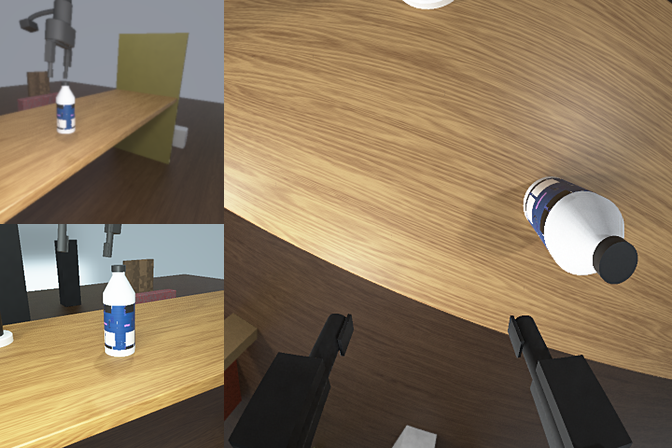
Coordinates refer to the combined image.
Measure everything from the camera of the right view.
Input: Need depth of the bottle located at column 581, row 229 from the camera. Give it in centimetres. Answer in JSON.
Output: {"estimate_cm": 20.0}
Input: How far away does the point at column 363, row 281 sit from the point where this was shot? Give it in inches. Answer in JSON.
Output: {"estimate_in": 43.0}
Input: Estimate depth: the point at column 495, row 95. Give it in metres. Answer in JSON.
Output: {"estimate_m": 0.326}
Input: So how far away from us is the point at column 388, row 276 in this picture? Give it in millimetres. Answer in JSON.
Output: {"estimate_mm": 400}
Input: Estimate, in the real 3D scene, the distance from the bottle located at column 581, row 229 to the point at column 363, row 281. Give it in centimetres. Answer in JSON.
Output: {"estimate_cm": 101.3}
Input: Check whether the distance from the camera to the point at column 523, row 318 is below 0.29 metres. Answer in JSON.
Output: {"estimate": true}
